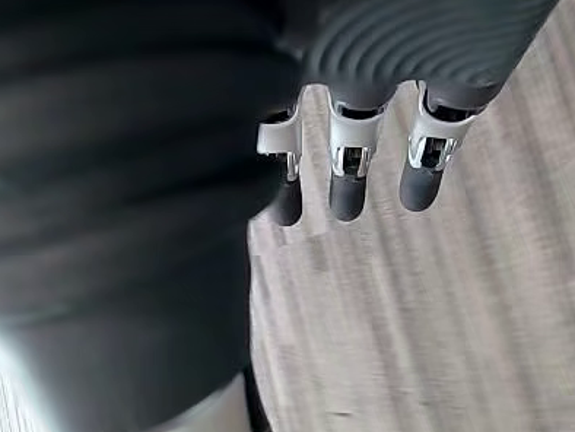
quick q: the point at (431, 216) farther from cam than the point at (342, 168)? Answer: yes
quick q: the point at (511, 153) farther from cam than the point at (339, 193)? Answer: yes
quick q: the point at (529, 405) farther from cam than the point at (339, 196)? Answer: yes
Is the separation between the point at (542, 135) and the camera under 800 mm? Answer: yes
